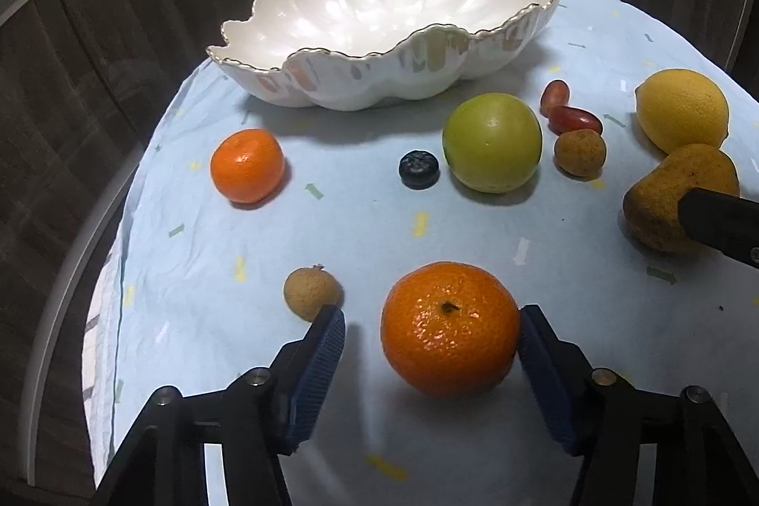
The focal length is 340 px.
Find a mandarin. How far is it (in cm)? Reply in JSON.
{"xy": [449, 322], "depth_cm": 9.6}
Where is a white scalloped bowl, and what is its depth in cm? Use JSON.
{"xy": [403, 27], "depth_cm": 29.7}
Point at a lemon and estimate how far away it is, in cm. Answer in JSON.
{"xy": [681, 107], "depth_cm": 13.9}
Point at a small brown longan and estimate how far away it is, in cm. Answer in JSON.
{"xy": [579, 152], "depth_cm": 15.7}
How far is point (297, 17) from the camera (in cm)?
28.6
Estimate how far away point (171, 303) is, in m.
0.147
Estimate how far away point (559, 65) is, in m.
0.235
